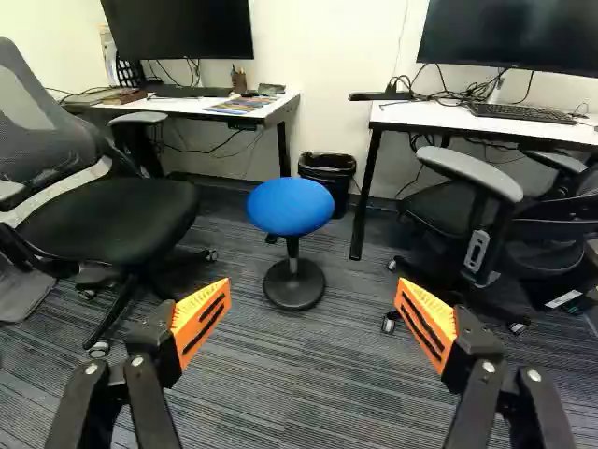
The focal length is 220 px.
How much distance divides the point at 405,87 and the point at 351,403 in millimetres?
1544

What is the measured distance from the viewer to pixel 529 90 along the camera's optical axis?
3.570ft

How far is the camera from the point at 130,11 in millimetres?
1075

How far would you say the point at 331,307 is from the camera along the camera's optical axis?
111.1cm

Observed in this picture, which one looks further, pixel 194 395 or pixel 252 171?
pixel 252 171

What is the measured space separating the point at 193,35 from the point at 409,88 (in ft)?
3.808

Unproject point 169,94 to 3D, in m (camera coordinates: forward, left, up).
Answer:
(1.294, 0.809, 0.823)

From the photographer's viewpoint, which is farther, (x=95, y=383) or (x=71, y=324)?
(x=71, y=324)

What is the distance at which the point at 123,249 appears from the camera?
670 millimetres

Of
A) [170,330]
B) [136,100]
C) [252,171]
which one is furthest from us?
[252,171]

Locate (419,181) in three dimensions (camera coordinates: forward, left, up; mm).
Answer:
(1533, -773, 361)

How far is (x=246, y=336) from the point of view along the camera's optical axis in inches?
39.32

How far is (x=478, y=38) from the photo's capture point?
926mm

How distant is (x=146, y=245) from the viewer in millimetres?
695

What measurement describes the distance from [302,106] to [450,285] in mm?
1358

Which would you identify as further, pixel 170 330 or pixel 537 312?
pixel 537 312

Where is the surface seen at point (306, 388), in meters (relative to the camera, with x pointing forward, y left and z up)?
(0.850, 0.001, -0.596)

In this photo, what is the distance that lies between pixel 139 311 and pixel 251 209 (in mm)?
842

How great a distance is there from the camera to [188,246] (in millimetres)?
1407

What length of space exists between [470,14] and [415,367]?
4.838ft

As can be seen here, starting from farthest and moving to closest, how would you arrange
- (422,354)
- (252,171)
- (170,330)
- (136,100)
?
(252,171) > (136,100) > (422,354) > (170,330)

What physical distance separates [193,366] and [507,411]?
1.079 metres

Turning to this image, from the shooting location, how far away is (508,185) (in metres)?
0.492
